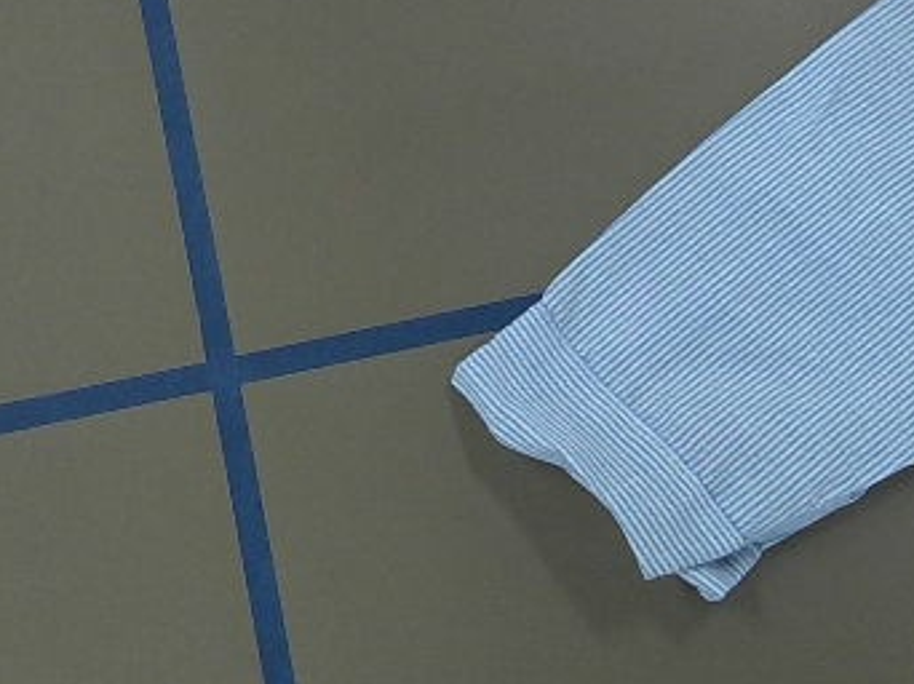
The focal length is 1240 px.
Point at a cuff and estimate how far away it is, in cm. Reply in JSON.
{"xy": [541, 399], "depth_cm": 41.8}
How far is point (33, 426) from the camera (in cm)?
41.8
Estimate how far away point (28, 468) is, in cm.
41.6
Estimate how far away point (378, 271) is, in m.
0.430
